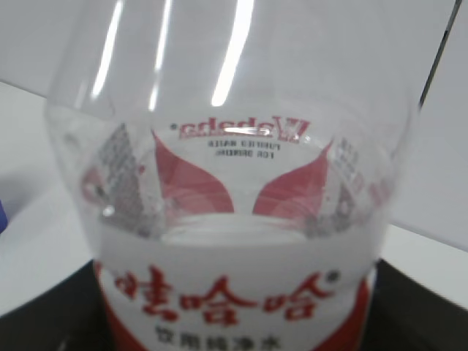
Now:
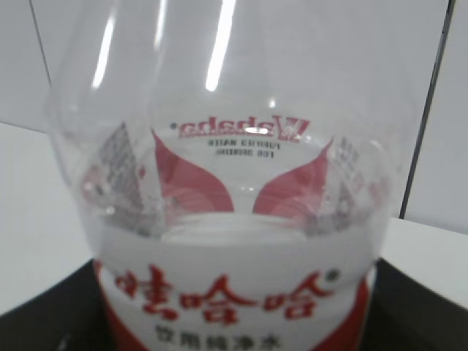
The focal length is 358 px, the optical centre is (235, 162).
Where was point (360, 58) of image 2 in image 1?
[358, 112]
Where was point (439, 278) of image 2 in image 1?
hidden
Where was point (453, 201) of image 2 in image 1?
[413, 217]
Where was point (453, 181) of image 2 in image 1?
[415, 204]
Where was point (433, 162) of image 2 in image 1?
[402, 189]
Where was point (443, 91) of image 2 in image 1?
[414, 144]
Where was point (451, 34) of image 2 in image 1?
[423, 108]
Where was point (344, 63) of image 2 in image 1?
[346, 113]
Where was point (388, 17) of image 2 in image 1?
[381, 89]
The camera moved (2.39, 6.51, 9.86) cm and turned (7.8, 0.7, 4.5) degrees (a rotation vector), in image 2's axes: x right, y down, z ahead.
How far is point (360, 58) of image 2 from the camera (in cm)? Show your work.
In image 1: (358, 112)
Lens distortion: small
Without the rotation = (358, 112) rotated by (-7.8, -0.7, -4.5) degrees = (349, 152)
Disparity in y = 152 - 58 = 94 px
Pixels from centre = 152 - 162 = -10 px
Depth = (focal length * move down - pixels from centre * move ahead) / disparity = (358 * 6.51 - (-10) * 9.86) / 94 = (2330.58 - (-98.6)) / 94 = 2429.18 / 94 = 25.8 cm
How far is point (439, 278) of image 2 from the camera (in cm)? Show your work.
In image 1: hidden, so can't triangulate
Estimated depth ~ 24.4 cm
